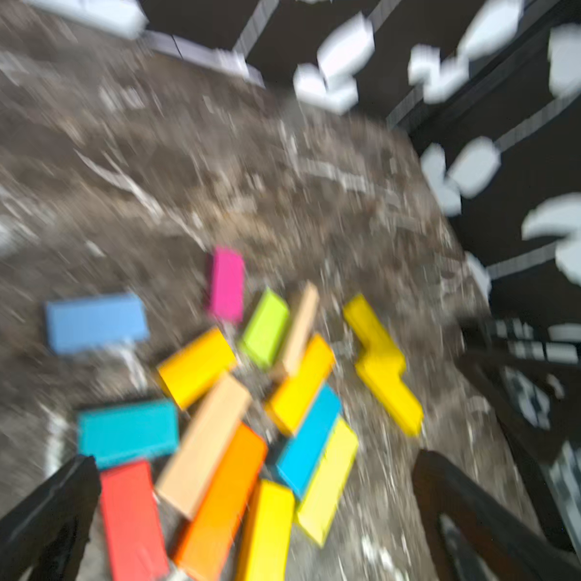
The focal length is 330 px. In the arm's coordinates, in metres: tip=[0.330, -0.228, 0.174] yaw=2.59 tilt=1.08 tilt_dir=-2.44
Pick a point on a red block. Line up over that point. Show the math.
Red block: at (128, 501)
Spot straight below the gripper: (133, 475)
Error right in the picture ≈ 0.000 m
Error up in the picture ≈ -0.013 m
Picture right, in the arm's axes = (cos(yaw), sin(yaw)) = (cos(2.59), sin(2.59)) = (-0.852, 0.524)
Picture up, in the arm's axes = (-sin(yaw), cos(yaw)) = (-0.524, -0.852)
Move = error right * picture right + error up * picture up = 0.000 * (-0.852, 0.524) + (-0.013) * (-0.524, -0.852) = (0.007, 0.011) m
New position = tip + move = (0.330, -0.228) + (0.007, 0.011) = (0.337, -0.217) m
Length of the move = sqrt(0.007^2 + 0.011^2) = 0.013 m
Lined up before moving (within 0.02 m)? 0.013 < 0.02, so yes
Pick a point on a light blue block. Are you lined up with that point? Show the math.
Light blue block: at (299, 458)
Spot straight below the gripper: (133, 475)
Error right in the picture ≈ 0.132 m
Error up in the picture ≈ 0.012 m
Picture right, in the arm's axes = (cos(yaw), sin(yaw)) = (cos(2.59), sin(2.59)) = (-0.852, 0.524)
Picture up, in the arm's axes = (-sin(yaw), cos(yaw)) = (-0.524, -0.852)
Move = error right * picture right + error up * picture up = 0.132 * (-0.852, 0.524) + 0.012 * (-0.524, -0.852) = (-0.119, 0.059) m
New position = tip + move = (0.330, -0.228) + (-0.119, 0.059) = (0.211, -0.169) m
Length of the move = sqrt((-0.119)^2 + 0.059^2) = 0.133 m
Lined up (within 0.02 m)? 0.133 >= 0.02, so no
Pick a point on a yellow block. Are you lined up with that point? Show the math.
Yellow block: at (328, 481)
Spot straight below the gripper: (133, 475)
Error right in the picture ≈ 0.161 m
Error up in the picture ≈ -0.003 m
Picture right, in the arm's axes = (cos(yaw), sin(yaw)) = (cos(2.59), sin(2.59)) = (-0.852, 0.524)
Picture up, in the arm's axes = (-sin(yaw), cos(yaw)) = (-0.524, -0.852)
Move = error right * picture right + error up * picture up = 0.161 * (-0.852, 0.524) + (-0.003) * (-0.524, -0.852) = (-0.136, 0.087) m
New position = tip + move = (0.330, -0.228) + (-0.136, 0.087) = (0.194, -0.141) m
Length of the move = sqrt((-0.136)^2 + 0.087^2) = 0.161 m
Lined up (within 0.02 m)? 0.161 >= 0.02, so no
